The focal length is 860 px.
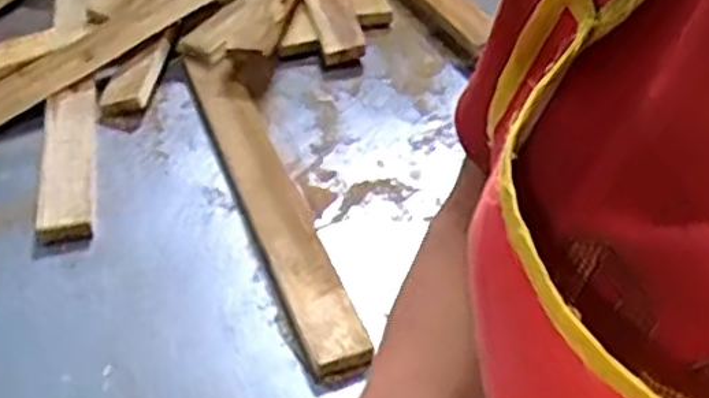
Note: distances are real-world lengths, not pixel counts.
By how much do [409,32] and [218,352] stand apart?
546 millimetres

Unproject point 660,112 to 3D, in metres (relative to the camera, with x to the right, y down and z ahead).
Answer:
(0.082, -0.023, 0.231)

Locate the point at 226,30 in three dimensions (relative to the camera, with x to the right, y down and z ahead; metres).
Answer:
(-0.149, -0.197, 1.007)

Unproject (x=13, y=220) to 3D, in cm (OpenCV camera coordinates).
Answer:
(-33.3, 2.1, 84.4)

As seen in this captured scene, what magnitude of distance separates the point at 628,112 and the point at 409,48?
82.6 cm

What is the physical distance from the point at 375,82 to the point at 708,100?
31.95 inches

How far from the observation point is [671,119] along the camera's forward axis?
0.749 feet

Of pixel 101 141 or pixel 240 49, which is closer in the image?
pixel 101 141

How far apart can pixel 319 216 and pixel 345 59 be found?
0.279 m

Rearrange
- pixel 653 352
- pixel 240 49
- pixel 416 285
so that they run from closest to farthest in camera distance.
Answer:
pixel 653 352 → pixel 416 285 → pixel 240 49

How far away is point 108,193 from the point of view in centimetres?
85.3

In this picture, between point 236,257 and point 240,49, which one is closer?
point 236,257

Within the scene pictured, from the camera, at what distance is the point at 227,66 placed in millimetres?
1028

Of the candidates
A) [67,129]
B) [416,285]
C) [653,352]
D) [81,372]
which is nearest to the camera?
[653,352]

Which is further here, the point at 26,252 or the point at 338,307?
the point at 26,252

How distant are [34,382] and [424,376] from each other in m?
0.426

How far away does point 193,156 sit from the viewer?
0.926 metres

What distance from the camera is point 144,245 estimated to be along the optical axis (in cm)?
79.8

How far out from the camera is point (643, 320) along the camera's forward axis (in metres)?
0.236

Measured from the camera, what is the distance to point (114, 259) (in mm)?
795

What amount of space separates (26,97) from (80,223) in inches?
9.57

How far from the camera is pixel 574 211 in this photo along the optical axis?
0.257m

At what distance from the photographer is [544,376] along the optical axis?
0.262 m
